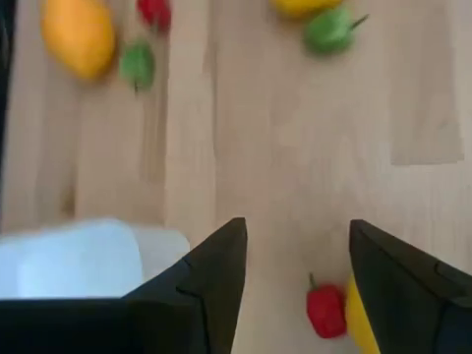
Operator: Need to know: does aligning with the yellow lemon at (77, 23) require a leftward move of the jaws? Reply YES or NO.
Robot: YES.
Operator: Approach-axis distance from fingertips to the yellow lemon at (77, 23), please. (Unit: metres) A rough figure will do.
Robot: ~0.20 m.
